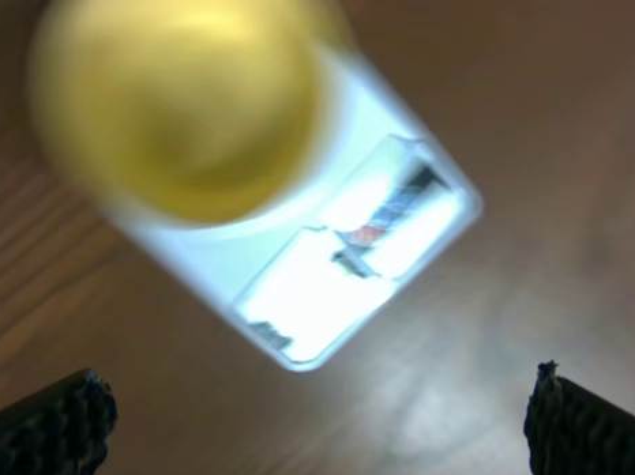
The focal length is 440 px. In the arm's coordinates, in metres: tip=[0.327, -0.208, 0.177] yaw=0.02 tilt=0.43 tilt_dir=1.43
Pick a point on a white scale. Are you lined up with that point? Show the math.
White scale: at (297, 270)
Spot straight below the gripper: (300, 291)
Error right in the picture: about -0.001 m
Error up in the picture: about 0.013 m
Picture right, in the arm's axes = (cos(yaw), sin(yaw)) = (cos(0.02), sin(0.02)) = (1.000, 0.020)
Picture up, in the arm's axes = (-sin(yaw), cos(yaw)) = (-0.020, 1.000)
Move = error right * picture right + error up * picture up = -0.001 * (1.000, 0.020) + 0.013 * (-0.020, 1.000) = (-0.001, 0.013) m
New position = tip + move = (0.327, -0.208) + (-0.001, 0.013) = (0.326, -0.195) m
Distance to move = sqrt((-0.001)^2 + 0.013^2) = 0.013 m
Lined up (within 0.02 m)? 0.013 < 0.02, so yes
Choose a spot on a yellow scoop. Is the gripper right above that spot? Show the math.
Yellow scoop: at (179, 89)
Spot straight below the gripper: (300, 291)
Error right in the picture: about -0.063 m
Error up in the picture: about 0.107 m
Picture right, in the arm's axes = (cos(yaw), sin(yaw)) = (cos(0.02), sin(0.02)) = (1.000, 0.020)
Picture up, in the arm's axes = (-sin(yaw), cos(yaw)) = (-0.020, 1.000)
Move = error right * picture right + error up * picture up = -0.063 * (1.000, 0.020) + 0.107 * (-0.020, 1.000) = (-0.065, 0.106) m
New position = tip + move = (0.327, -0.208) + (-0.065, 0.106) = (0.262, -0.102) m
Distance to move = sqrt((-0.065)^2 + 0.106^2) = 0.124 m
Lined up (within 0.02 m)? 0.124 >= 0.02, so no
